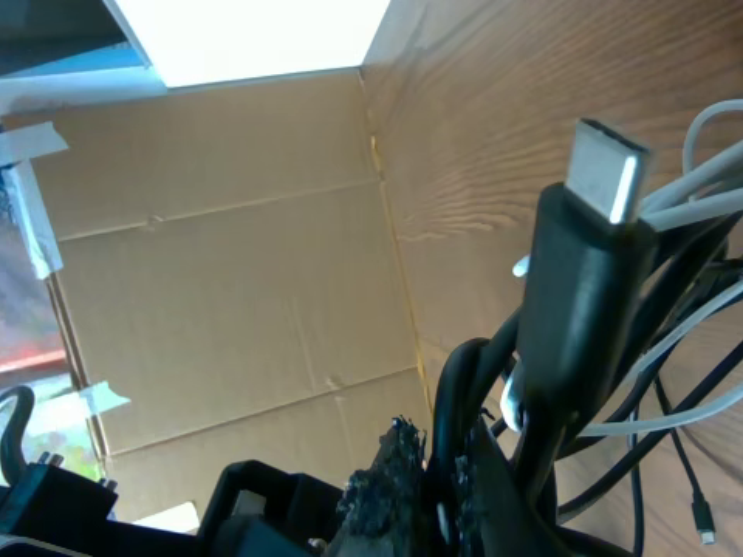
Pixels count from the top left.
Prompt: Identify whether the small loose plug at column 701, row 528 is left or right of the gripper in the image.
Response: right

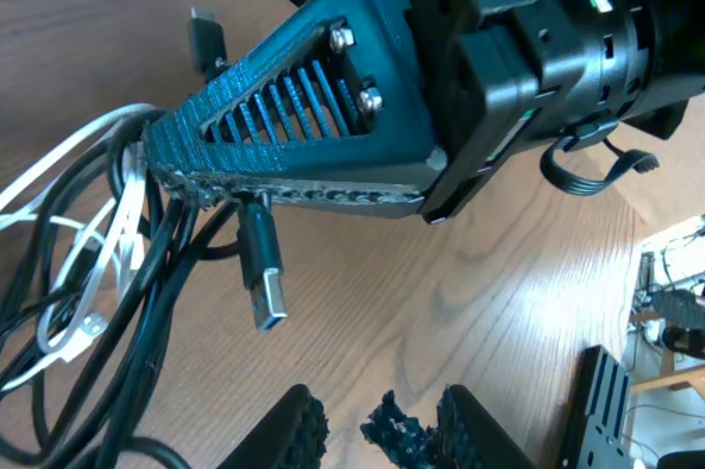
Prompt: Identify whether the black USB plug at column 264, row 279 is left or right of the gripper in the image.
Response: left

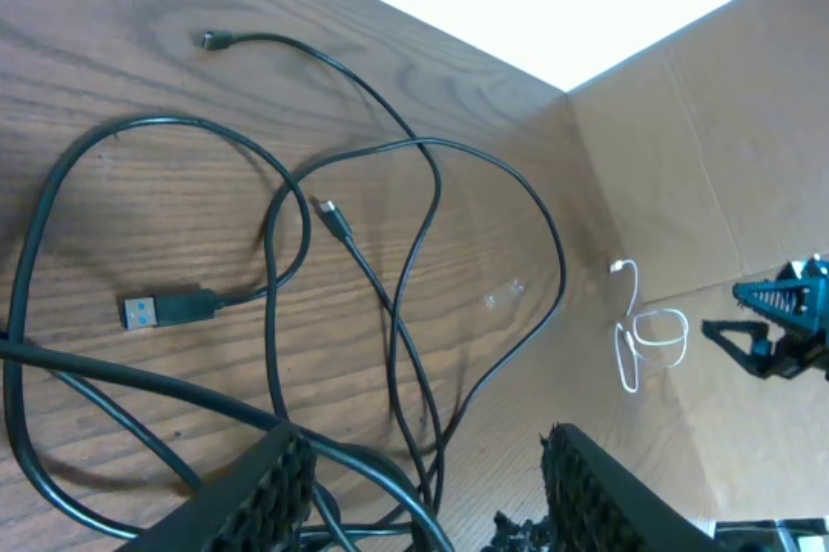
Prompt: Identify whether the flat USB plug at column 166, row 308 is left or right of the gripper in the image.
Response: left

